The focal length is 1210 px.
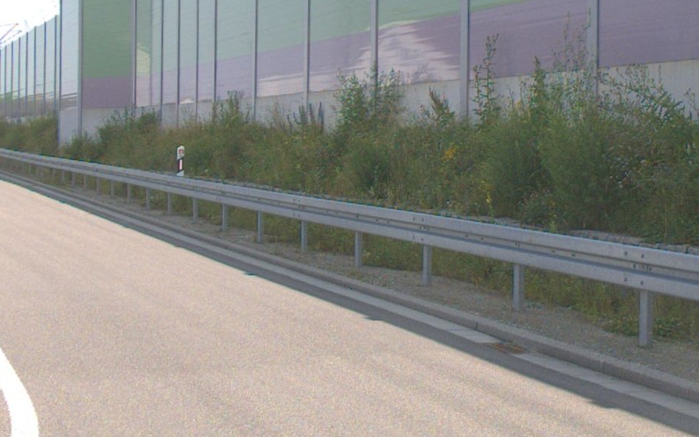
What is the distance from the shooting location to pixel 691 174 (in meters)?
11.8

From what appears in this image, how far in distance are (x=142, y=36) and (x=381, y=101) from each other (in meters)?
21.3

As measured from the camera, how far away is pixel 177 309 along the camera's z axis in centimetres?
1101

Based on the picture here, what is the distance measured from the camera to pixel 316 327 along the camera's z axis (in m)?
10.3

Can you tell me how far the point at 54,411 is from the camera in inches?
276

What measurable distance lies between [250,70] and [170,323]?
20.0m

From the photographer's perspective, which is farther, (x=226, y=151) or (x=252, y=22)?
(x=252, y=22)

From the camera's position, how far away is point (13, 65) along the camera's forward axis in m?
76.6

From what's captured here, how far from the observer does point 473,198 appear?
626 inches

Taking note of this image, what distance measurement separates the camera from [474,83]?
1868 cm

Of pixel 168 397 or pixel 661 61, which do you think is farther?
pixel 661 61

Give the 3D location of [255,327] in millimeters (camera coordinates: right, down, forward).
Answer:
(-758, 839, 10013)

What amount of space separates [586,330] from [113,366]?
3894 mm

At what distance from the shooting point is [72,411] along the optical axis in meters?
6.93

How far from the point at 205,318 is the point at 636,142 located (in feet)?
18.5

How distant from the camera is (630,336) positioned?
31.6ft

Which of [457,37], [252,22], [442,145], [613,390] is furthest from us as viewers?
[252,22]

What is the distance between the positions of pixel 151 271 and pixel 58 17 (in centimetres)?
4741

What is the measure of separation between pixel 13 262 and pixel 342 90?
10230 millimetres

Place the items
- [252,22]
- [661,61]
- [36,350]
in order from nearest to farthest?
[36,350], [661,61], [252,22]

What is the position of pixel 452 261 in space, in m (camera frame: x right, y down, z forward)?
(1.16, 0.45, 13.60)

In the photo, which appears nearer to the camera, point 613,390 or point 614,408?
point 614,408

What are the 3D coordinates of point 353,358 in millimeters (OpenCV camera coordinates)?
(38, 954, 8789)
